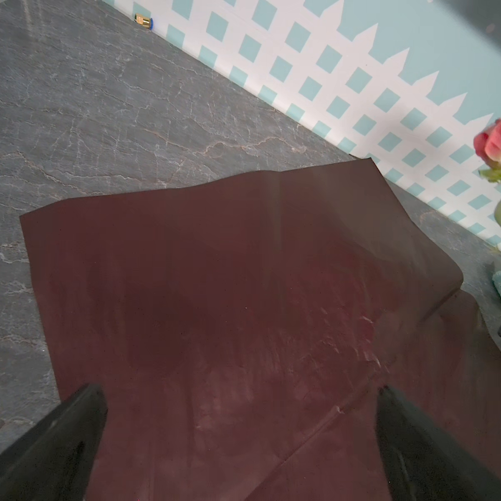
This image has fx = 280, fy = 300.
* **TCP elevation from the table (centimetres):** 15.8
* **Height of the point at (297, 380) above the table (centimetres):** 0.0
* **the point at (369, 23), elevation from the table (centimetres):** 15.0
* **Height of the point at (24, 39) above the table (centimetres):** 0.0
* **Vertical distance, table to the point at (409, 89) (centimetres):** 11.6
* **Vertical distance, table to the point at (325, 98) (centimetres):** 3.7
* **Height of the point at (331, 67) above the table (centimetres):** 8.0
